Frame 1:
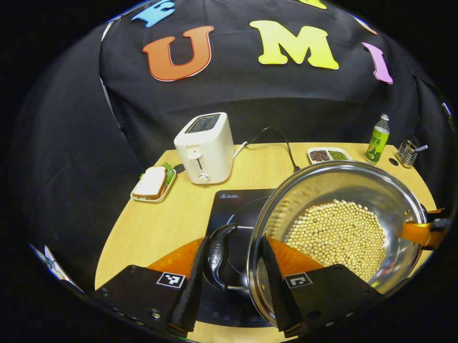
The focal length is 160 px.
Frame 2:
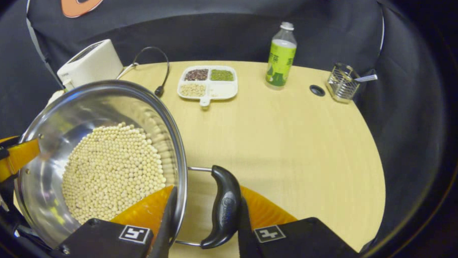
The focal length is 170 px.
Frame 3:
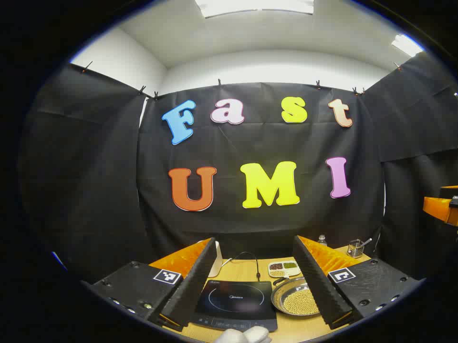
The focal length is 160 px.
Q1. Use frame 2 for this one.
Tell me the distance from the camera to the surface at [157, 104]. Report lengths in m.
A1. It's about 0.147 m away.

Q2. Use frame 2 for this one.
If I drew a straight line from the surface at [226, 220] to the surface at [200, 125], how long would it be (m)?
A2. The distance is about 0.279 m.

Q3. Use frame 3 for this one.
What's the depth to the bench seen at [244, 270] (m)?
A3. Looks like 0.614 m.

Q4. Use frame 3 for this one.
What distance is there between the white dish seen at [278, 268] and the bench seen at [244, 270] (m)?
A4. Around 0.172 m.

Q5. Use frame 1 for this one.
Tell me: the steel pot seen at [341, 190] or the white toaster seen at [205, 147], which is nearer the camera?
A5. Looks like the steel pot.

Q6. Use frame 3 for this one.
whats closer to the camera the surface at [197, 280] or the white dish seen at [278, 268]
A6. the surface at [197, 280]

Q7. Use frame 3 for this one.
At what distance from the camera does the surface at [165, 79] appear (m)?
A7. 1.408 m from the camera.

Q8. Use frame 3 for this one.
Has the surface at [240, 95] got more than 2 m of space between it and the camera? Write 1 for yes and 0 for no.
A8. 0

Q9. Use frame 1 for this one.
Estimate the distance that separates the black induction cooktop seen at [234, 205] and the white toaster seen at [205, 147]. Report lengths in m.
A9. Straight line: 0.155 m.

